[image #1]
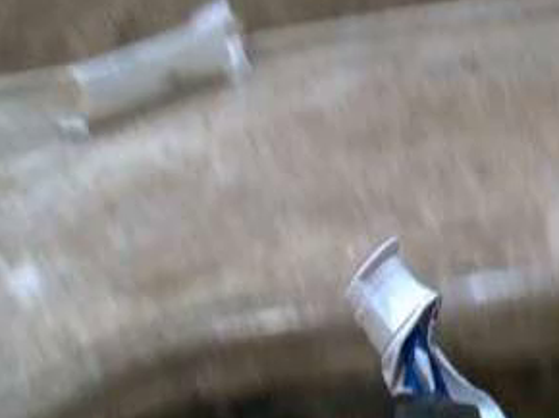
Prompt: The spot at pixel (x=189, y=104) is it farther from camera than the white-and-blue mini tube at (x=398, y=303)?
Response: yep

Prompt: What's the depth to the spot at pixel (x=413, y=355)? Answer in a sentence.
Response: The spot at pixel (x=413, y=355) sits about 23.1 cm away.

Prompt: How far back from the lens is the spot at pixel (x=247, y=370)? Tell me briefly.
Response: About 29.1 cm.

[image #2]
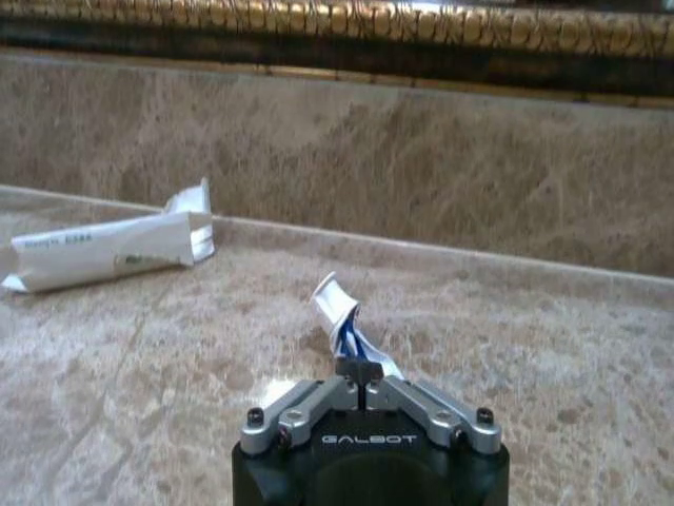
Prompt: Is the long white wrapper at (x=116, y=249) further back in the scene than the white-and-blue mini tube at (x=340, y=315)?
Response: yep

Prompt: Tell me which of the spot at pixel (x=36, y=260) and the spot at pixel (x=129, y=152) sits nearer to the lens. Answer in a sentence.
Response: That would be the spot at pixel (x=36, y=260).

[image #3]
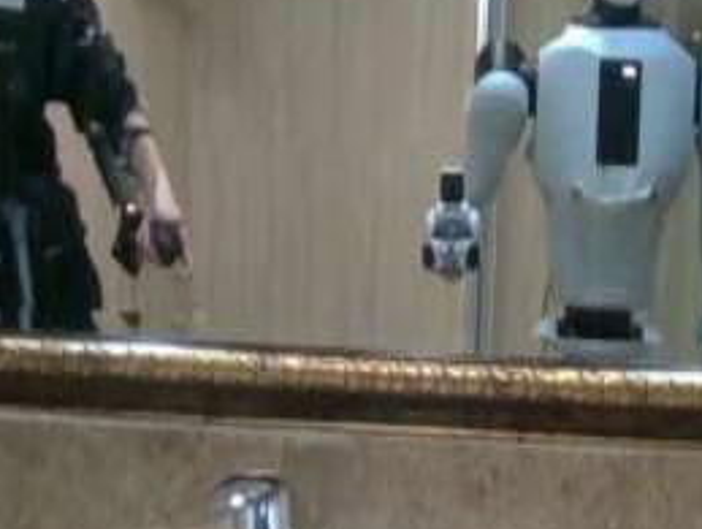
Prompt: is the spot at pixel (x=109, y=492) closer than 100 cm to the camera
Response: yep

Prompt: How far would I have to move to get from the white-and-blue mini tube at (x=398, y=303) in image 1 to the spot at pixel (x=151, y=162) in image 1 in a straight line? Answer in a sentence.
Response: I'd say 28.8 cm.

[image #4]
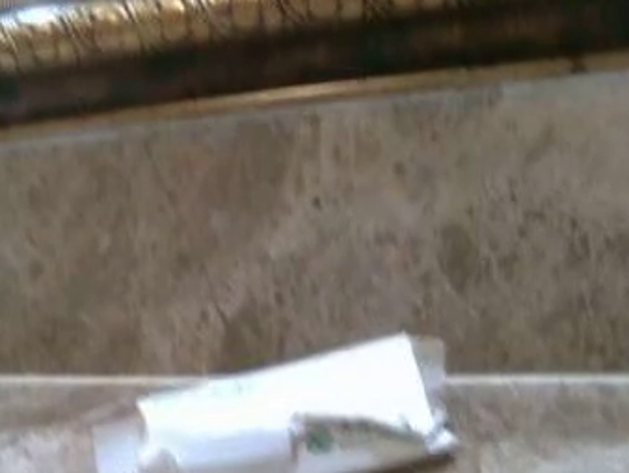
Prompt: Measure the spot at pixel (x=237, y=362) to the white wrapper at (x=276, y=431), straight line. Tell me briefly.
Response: Estimated: 11.7 cm.

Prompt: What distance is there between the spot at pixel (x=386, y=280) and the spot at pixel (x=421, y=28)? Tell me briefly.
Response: About 10.2 cm.

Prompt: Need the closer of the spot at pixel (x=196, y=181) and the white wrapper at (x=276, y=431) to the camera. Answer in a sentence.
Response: The white wrapper at (x=276, y=431) is closer.

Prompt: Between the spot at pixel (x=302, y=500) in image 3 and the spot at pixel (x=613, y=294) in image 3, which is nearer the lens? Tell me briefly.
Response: The spot at pixel (x=302, y=500) in image 3.

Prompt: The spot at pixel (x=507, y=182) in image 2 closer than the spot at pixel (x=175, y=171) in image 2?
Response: yep

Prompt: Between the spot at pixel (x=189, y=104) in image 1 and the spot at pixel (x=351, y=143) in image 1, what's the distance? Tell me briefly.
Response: About 19.2 cm.

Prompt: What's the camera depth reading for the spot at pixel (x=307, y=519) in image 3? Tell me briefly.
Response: About 70.9 cm from the camera.

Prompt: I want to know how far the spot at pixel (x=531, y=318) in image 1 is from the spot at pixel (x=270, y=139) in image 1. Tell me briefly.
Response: Estimated: 25.0 cm.

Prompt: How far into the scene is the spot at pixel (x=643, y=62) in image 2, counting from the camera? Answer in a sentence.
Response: Its depth is about 26.8 cm.

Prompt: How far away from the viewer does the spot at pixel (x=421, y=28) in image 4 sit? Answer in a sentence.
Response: That's 31.3 cm.

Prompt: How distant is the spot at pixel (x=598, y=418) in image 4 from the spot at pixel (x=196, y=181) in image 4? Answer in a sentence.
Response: It comes to 23.3 cm.

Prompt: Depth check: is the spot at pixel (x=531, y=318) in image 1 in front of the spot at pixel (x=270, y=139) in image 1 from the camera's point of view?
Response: yep

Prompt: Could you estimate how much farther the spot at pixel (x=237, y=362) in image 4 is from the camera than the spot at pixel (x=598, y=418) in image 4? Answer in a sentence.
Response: It's 5.5 cm deeper.

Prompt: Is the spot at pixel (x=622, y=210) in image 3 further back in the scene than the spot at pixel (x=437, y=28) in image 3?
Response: nope

